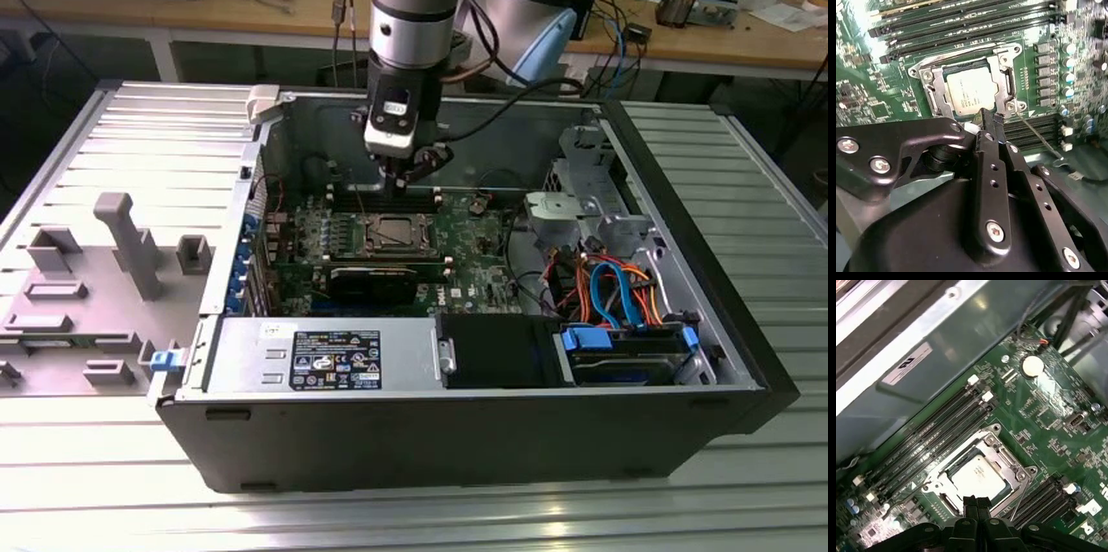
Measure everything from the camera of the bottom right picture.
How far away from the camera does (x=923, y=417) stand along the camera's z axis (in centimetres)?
22.6

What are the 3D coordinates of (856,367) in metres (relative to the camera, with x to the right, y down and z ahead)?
(-0.041, -0.018, 0.078)

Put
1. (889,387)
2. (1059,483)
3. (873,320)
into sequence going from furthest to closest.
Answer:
(1059,483) > (889,387) > (873,320)

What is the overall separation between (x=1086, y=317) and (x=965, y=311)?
188mm

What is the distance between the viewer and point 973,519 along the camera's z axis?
0.110 meters

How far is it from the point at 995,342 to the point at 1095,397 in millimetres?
113

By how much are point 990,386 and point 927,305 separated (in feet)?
0.500

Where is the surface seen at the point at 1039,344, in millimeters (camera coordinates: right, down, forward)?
(67, -71, 226)

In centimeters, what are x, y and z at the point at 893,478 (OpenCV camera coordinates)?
(-8.0, 6.3, 22.4)

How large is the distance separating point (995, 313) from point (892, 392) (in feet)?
0.283

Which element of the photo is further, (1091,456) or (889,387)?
(1091,456)

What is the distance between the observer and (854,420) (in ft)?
0.426

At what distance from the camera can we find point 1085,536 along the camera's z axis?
22.4 centimetres

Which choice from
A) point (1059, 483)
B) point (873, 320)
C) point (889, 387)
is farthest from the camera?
point (1059, 483)

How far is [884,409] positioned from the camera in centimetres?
15.0

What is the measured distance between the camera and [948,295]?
0.258 ft

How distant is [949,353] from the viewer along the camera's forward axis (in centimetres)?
15.1

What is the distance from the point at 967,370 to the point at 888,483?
14.0 centimetres

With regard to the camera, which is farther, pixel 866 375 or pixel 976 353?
pixel 976 353

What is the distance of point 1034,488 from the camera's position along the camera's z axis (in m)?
0.225

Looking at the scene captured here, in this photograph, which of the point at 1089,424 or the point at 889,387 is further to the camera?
the point at 1089,424

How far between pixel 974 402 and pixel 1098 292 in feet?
0.521

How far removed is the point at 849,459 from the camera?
20.0cm
